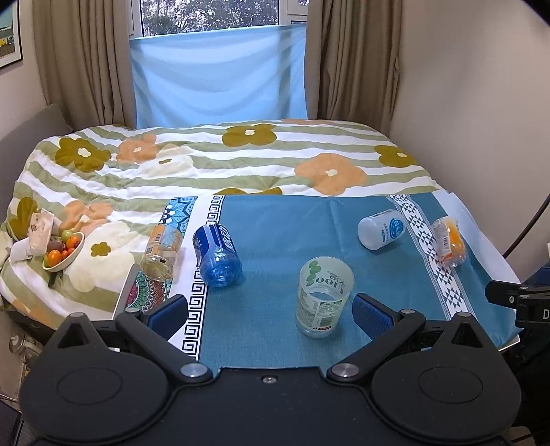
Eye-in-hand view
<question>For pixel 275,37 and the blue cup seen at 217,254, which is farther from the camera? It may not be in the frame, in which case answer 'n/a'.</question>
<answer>pixel 275,37</answer>
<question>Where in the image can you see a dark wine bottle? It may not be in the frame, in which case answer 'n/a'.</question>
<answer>n/a</answer>
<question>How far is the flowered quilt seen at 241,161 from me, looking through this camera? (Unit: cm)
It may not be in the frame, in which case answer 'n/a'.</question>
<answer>102.5</answer>
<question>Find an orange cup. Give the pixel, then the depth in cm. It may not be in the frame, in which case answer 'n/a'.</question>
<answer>449,245, 38.5 cm</answer>
